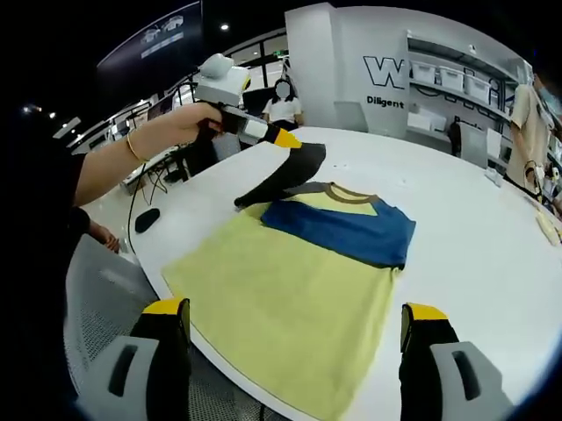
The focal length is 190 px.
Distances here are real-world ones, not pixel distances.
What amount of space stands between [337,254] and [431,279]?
0.17 m

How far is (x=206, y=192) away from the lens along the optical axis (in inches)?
20.73

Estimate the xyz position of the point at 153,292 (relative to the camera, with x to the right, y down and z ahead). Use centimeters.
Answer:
(-25.9, 13.6, 25.7)

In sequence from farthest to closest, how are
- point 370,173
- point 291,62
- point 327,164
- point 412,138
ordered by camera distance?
point 291,62, point 412,138, point 327,164, point 370,173

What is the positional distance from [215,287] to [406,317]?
26.9 cm

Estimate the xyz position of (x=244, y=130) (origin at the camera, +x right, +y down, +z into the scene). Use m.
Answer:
(-0.063, -0.121, 0.224)

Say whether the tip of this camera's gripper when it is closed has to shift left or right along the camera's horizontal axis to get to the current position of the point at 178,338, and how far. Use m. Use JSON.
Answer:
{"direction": "left", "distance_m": 0.065}

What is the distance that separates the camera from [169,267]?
0.995ft

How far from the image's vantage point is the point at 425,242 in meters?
0.29

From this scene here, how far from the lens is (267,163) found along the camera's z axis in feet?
2.14

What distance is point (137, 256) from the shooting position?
331 millimetres

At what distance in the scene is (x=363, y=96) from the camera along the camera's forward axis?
2011 mm

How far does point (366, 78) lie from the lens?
5.979ft

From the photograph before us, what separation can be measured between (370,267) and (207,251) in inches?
11.60

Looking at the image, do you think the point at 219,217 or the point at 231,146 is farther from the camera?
the point at 231,146

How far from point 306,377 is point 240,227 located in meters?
0.30

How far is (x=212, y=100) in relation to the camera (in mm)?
198

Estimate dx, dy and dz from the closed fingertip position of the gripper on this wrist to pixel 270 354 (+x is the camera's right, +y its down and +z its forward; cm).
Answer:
(-3.7, 11.0, 5.5)

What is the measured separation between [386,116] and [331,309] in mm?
2676

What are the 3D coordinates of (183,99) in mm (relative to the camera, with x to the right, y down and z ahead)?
(-3464, -3892, 4299)

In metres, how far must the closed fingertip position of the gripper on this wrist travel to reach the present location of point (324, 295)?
0.13

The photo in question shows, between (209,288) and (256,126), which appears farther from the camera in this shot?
(209,288)

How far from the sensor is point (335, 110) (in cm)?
171.1

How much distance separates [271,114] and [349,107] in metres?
0.93

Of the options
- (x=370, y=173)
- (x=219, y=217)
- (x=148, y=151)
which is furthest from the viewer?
(x=370, y=173)

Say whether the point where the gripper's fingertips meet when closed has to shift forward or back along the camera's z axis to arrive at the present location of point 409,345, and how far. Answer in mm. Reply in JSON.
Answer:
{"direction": "back", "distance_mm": 65}

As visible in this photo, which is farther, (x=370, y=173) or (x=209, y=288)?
(x=370, y=173)
